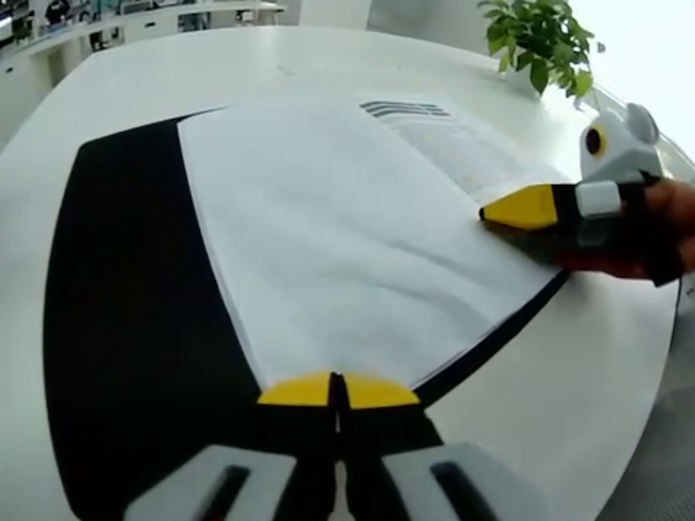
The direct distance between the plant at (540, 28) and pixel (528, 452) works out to 38 inches.
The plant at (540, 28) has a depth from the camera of 21 inches.
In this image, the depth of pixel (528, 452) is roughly 4 inches.
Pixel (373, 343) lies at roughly 5 inches from the camera.
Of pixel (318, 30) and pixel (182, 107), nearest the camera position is pixel (182, 107).
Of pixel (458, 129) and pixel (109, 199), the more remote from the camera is pixel (458, 129).
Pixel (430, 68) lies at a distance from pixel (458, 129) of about 16 inches.
